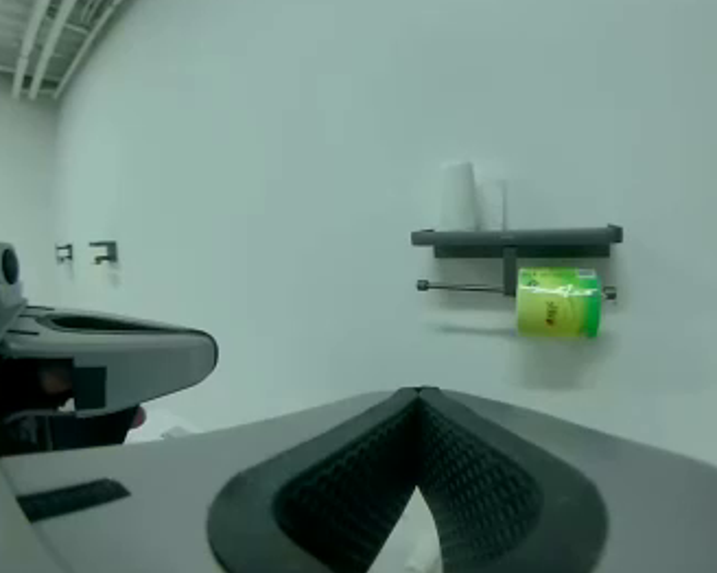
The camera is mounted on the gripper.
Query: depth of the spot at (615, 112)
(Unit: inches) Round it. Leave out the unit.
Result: 13
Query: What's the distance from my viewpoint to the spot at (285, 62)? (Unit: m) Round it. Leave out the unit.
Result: 0.69
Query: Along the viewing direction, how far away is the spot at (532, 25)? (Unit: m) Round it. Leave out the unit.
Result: 0.37
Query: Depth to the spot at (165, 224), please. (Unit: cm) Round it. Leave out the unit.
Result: 112
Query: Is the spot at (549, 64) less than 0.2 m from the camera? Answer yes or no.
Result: no
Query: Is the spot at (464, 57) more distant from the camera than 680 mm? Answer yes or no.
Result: no
